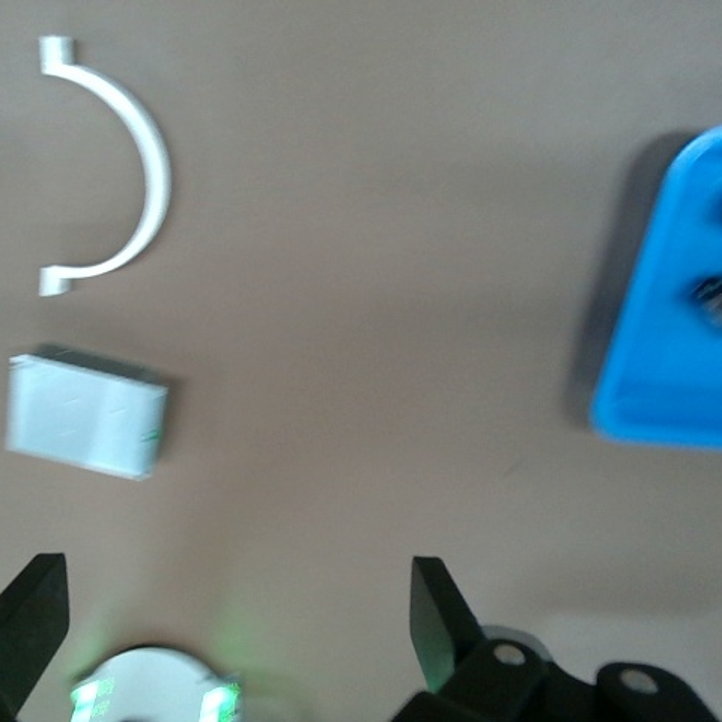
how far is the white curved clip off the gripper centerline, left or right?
Measured sideways from the fingers, the position of the white curved clip is 152 mm to the left.
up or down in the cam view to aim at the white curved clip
To aim directly at the white curved clip, the end effector must shift, in its own camera frame, up.
